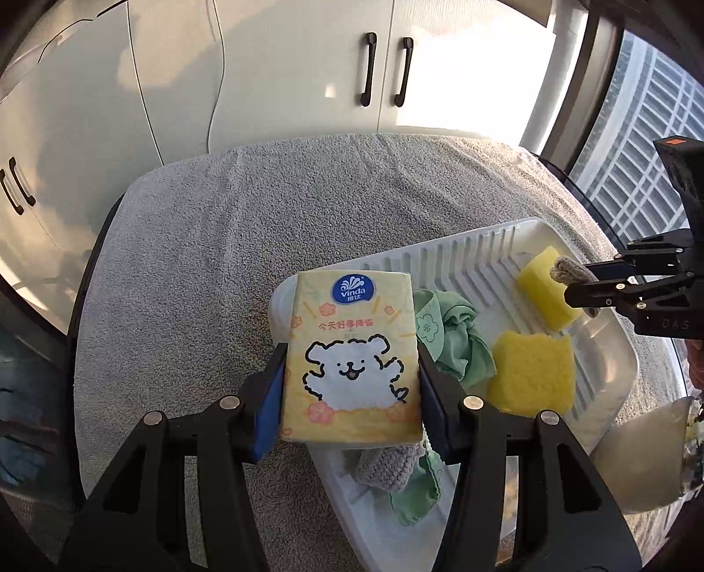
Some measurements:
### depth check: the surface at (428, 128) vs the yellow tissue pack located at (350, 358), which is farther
The surface at (428, 128).

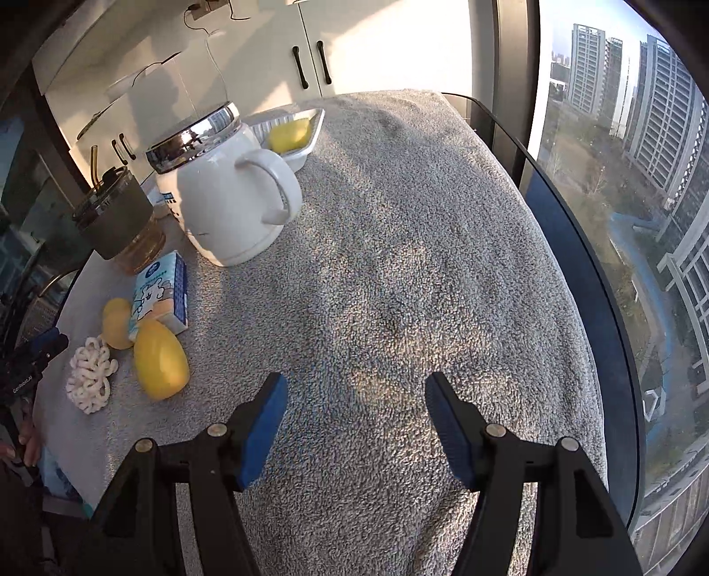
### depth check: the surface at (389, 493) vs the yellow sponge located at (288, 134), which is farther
The yellow sponge located at (288, 134).

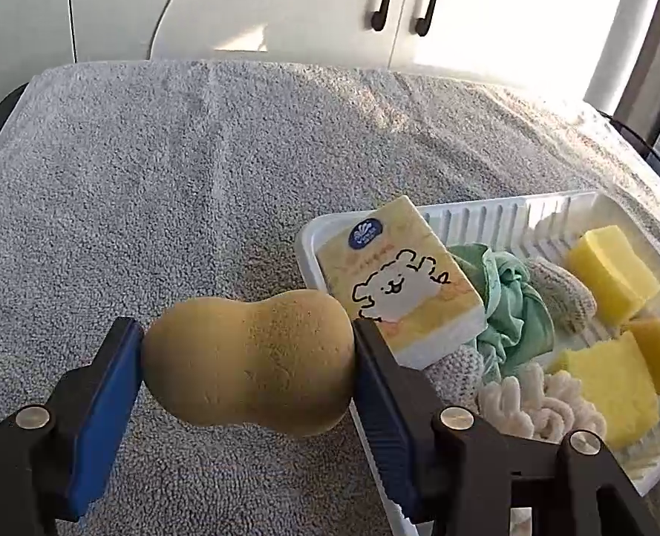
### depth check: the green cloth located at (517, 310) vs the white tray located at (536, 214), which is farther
The white tray.

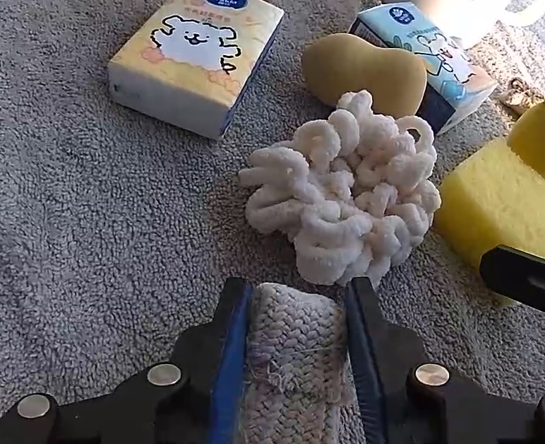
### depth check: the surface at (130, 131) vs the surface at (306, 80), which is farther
The surface at (306, 80).

